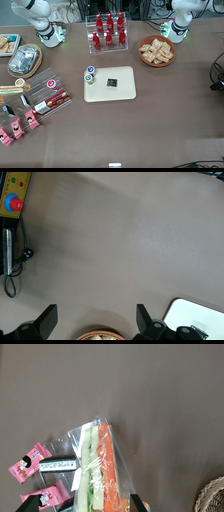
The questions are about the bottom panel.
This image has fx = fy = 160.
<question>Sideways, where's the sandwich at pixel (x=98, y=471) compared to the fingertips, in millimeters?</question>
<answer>Right 14 mm.</answer>
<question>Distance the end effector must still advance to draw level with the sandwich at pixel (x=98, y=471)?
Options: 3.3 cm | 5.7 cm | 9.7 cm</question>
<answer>5.7 cm</answer>
